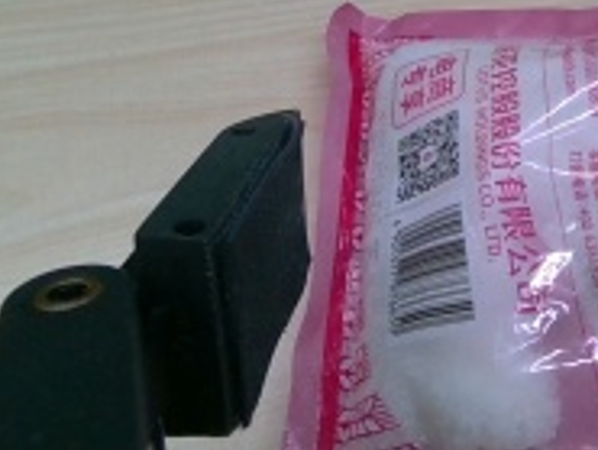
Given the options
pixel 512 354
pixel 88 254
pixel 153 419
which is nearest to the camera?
pixel 153 419

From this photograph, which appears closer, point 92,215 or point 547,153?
point 547,153

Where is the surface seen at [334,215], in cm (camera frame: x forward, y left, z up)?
(20.1, -1.1, 0.3)

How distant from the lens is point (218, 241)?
0.078 meters

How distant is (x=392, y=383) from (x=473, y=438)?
0.072 ft

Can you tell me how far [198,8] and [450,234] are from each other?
15.1cm

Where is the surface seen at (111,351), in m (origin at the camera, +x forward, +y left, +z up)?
(0.069, 0.016, -0.011)

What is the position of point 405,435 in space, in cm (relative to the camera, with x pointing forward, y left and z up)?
(16.3, -2.5, -4.8)

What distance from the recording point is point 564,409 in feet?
0.480

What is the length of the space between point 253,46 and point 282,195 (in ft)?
0.559

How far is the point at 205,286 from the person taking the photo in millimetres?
78

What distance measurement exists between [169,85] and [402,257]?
116mm

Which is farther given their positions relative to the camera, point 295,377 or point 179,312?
point 295,377

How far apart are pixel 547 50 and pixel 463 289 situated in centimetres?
7.0

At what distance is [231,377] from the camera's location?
83mm

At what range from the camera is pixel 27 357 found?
0.069 metres

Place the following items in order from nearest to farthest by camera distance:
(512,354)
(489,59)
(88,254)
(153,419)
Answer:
(153,419) < (512,354) < (489,59) < (88,254)

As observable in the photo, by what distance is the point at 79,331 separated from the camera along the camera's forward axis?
0.072 meters

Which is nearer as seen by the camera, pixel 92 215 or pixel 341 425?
pixel 341 425

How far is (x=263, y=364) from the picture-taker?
91 millimetres

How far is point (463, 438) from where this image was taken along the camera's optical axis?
155mm

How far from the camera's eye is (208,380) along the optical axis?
0.082 m

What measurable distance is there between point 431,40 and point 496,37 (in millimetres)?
21
